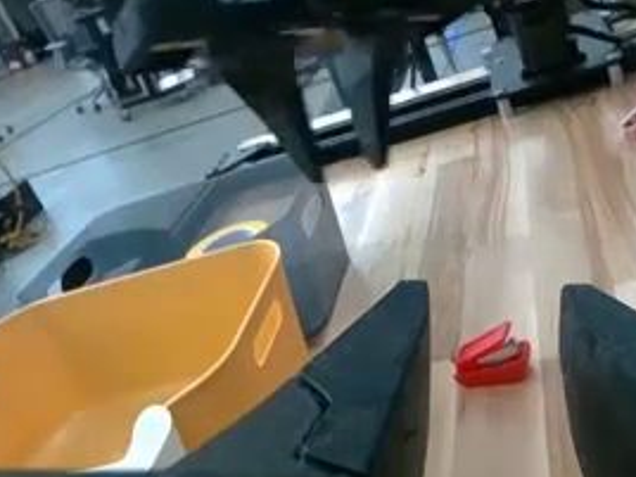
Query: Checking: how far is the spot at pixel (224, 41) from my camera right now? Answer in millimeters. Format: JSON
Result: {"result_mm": 358}
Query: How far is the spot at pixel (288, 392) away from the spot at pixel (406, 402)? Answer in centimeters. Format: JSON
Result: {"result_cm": 1.3}
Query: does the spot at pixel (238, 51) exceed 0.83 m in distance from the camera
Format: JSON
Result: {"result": false}
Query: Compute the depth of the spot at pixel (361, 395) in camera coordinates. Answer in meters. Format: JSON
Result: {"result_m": 0.072}
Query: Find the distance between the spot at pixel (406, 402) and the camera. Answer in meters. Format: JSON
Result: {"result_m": 0.079}
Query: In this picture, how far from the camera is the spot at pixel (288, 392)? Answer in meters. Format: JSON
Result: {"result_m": 0.075}
